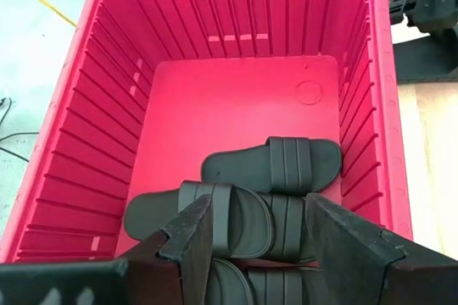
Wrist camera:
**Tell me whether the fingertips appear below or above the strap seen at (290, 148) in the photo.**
The fingertips appear below the strap seen at (290, 148) in the photo.

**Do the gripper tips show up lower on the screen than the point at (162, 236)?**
No.

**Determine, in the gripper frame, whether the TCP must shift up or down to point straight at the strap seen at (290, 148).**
Move down.

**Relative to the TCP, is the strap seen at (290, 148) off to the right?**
Yes.

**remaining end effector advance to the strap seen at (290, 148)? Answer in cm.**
32.3 centimetres along the approach axis.

